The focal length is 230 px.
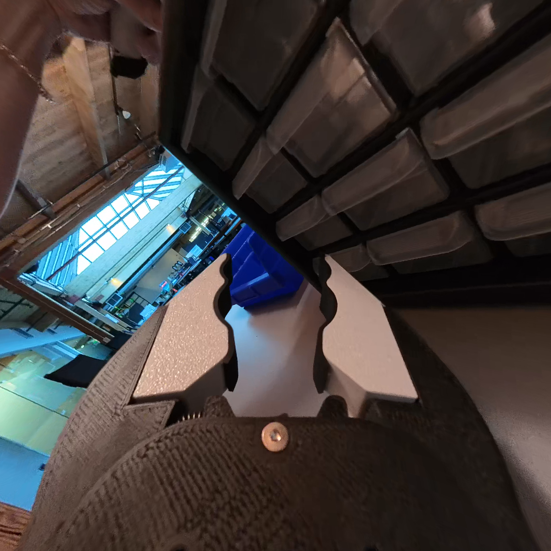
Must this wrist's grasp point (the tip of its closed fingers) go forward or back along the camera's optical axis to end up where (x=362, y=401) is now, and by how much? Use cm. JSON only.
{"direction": "back", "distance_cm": 8.9}

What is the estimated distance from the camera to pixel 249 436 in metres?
0.050

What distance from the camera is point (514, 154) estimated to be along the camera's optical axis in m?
0.085

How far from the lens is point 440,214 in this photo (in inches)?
4.54

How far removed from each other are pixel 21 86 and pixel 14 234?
5472mm

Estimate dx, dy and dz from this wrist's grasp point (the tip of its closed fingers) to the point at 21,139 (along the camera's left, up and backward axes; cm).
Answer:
(22.2, 10.5, -5.0)

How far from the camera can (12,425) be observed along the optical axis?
339.7cm

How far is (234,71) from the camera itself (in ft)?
0.371

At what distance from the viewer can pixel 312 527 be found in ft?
0.127

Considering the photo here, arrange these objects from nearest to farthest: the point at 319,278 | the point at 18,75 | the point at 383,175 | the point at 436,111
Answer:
the point at 436,111
the point at 383,175
the point at 319,278
the point at 18,75

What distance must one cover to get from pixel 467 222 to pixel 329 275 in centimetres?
6.9

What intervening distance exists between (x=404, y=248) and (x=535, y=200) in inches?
2.09

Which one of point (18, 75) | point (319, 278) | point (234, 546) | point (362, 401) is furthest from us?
point (18, 75)

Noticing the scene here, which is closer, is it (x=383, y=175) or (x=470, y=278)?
(x=383, y=175)

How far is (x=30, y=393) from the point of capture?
4001mm

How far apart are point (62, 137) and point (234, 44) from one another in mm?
5087

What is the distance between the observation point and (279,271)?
0.320 m

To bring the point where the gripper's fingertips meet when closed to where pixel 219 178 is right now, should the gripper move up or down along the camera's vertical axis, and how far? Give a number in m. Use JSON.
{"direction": "up", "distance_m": 0.060}

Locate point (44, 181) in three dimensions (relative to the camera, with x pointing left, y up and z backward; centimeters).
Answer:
(379.5, 154.3, -379.6)

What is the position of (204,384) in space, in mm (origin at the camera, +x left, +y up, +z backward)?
(20, -31, -66)

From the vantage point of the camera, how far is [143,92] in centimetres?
412.0

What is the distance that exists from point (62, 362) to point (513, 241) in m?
6.983

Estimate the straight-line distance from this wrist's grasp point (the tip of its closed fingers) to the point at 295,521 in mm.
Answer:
127

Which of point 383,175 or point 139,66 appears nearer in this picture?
point 383,175

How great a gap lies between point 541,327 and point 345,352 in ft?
0.355

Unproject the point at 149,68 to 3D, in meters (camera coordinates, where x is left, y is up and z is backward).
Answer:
(2.011, 3.306, -3.685)
